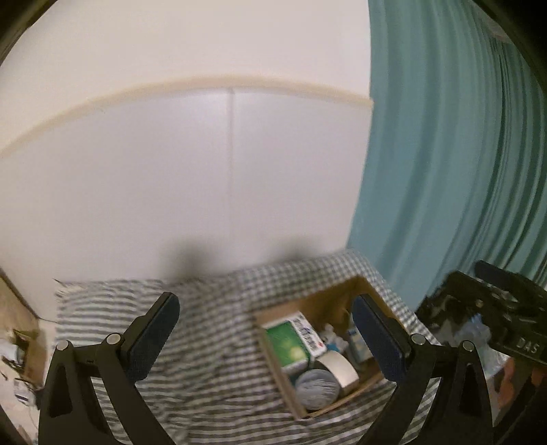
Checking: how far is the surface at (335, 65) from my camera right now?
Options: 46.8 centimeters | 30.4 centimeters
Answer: 30.4 centimeters
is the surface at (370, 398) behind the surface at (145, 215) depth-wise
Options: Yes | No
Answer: No
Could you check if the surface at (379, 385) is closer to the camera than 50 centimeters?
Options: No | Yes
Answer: Yes
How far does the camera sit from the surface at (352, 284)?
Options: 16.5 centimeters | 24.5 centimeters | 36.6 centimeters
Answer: 36.6 centimeters
